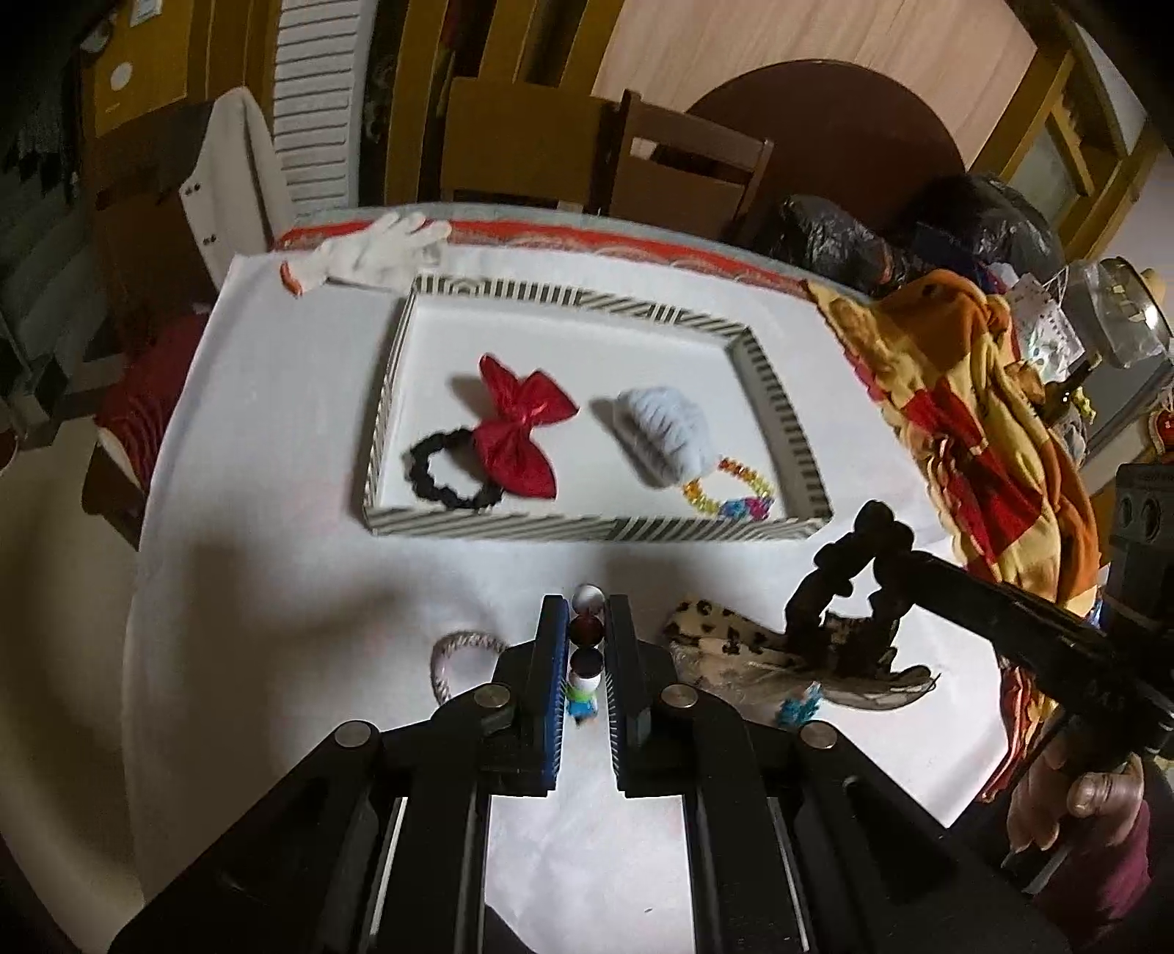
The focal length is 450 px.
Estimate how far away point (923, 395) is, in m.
0.525
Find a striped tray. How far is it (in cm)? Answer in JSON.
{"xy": [596, 343], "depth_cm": 39.5}
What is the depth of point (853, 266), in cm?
81.0
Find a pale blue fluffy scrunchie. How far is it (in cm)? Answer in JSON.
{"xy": [662, 425], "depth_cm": 31.1}
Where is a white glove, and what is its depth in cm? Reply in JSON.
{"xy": [381, 256], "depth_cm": 38.7}
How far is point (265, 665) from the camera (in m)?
0.193
